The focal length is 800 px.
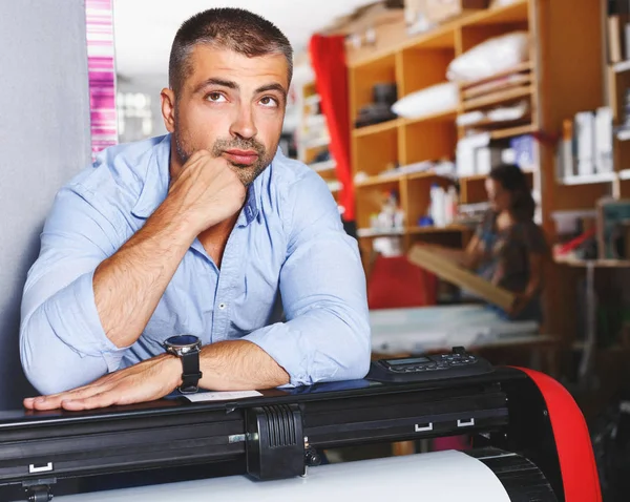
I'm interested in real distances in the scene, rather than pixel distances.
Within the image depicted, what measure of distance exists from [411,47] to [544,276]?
2.79 metres

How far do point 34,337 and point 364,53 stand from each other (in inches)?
225

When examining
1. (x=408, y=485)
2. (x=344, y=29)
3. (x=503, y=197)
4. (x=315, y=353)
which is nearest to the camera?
(x=408, y=485)

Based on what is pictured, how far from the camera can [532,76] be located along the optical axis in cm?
430

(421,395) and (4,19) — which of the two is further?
(4,19)

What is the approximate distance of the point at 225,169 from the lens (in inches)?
48.6

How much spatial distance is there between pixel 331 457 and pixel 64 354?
1.30 m

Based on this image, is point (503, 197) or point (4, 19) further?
point (503, 197)

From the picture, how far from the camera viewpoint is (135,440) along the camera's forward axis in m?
0.83

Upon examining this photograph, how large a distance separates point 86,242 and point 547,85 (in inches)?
141

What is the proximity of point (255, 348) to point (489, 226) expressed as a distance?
9.84 feet

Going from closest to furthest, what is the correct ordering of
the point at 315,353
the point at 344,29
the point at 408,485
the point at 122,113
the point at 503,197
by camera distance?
the point at 408,485
the point at 315,353
the point at 122,113
the point at 503,197
the point at 344,29

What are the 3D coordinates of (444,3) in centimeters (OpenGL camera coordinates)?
(79, 151, -489)

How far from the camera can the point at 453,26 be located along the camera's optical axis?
5070 mm

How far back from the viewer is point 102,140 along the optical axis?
60.2 inches

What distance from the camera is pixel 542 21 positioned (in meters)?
4.24

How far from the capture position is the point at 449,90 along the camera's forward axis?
204 inches

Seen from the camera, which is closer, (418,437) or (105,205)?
(418,437)

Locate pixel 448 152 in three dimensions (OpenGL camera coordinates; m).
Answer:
(0.98, 0.72, -5.83)

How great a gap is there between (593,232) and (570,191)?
42 centimetres

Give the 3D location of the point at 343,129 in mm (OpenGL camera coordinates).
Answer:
(240, 1006, -6625)

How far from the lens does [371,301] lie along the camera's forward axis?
13.3 feet

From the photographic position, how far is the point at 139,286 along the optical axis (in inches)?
42.8
